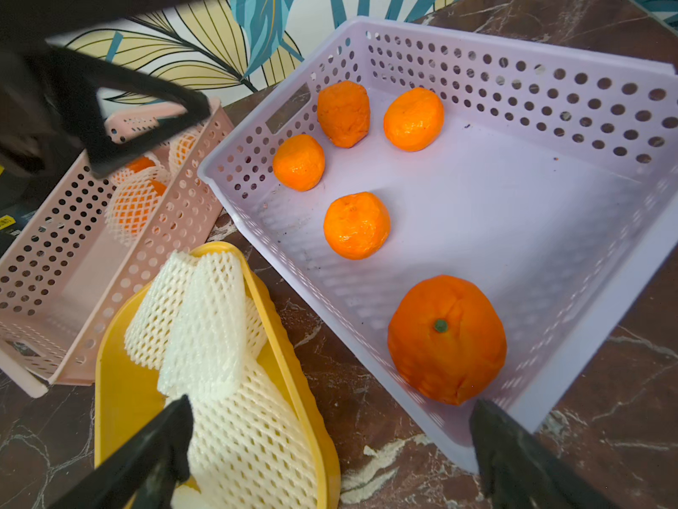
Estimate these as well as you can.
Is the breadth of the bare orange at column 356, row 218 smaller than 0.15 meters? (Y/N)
Y.
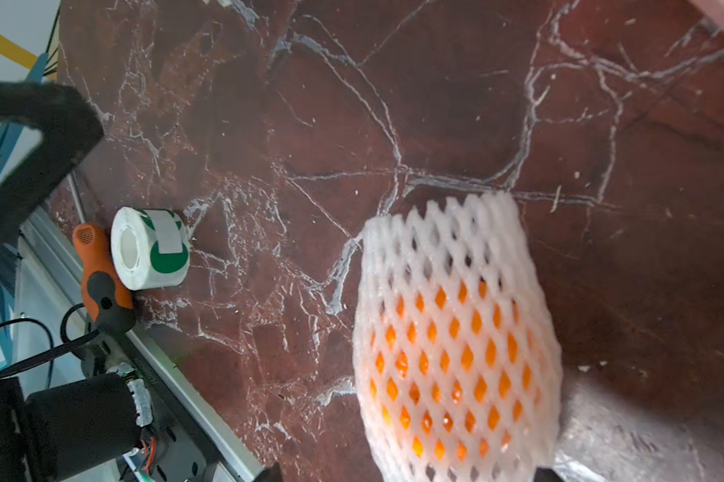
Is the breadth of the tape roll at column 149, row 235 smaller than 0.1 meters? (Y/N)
Y.
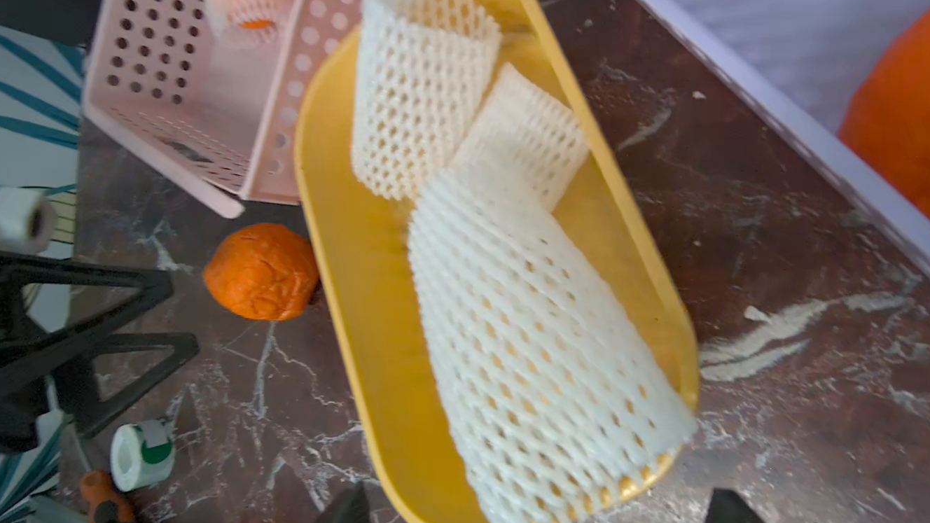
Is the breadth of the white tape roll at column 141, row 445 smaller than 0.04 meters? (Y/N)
N.
